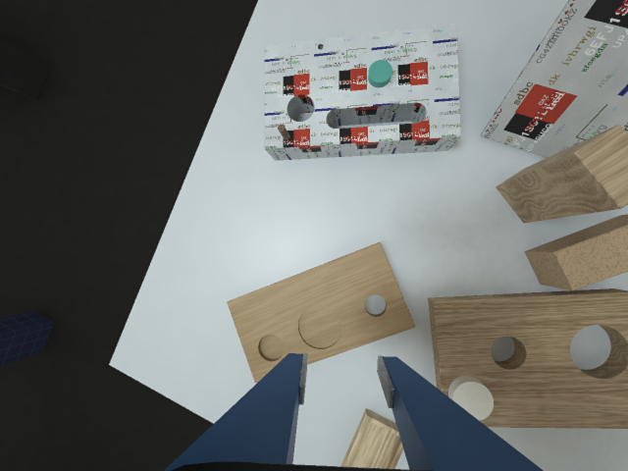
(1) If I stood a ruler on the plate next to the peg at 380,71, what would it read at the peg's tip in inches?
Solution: 0.3
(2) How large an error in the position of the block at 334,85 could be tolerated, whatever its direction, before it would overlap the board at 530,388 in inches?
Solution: 5.5
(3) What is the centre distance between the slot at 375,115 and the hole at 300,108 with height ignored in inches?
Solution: 2.7
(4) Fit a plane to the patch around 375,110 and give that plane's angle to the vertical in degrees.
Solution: 1
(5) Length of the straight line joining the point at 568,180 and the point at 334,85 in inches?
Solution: 7.6
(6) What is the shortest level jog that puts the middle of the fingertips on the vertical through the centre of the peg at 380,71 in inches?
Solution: 8.1
